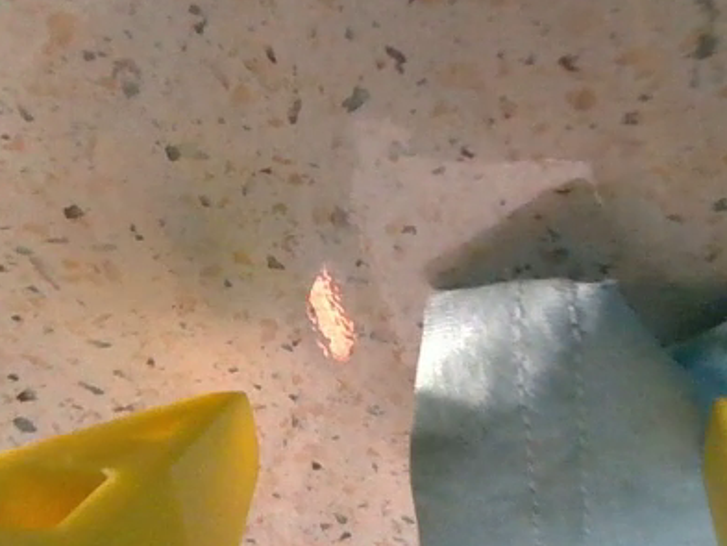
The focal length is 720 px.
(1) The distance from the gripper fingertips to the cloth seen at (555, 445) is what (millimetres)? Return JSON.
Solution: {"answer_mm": 10}
